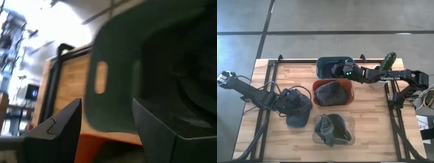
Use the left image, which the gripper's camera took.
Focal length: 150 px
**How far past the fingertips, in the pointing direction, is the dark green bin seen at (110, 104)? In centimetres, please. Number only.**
14.9

